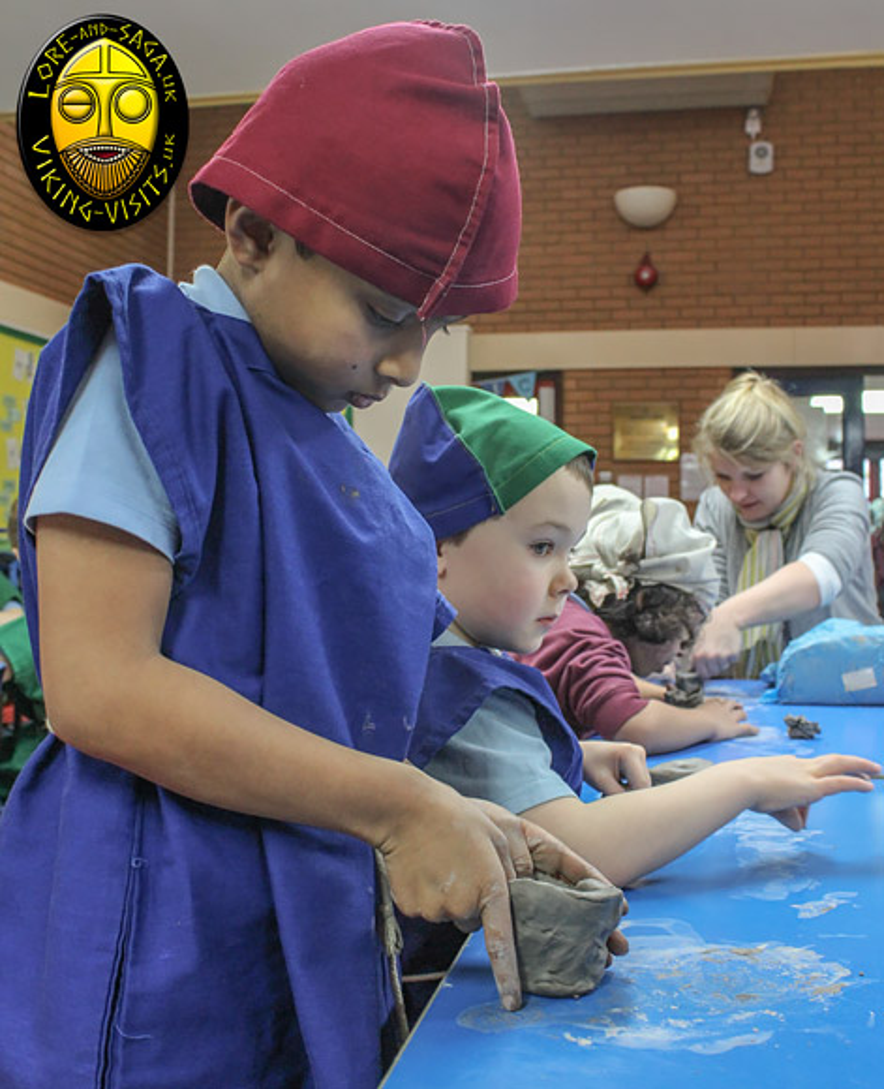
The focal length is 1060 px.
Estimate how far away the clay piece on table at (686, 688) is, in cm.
236.7
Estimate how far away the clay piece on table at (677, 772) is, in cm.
157.7
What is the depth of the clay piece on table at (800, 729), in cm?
214.6
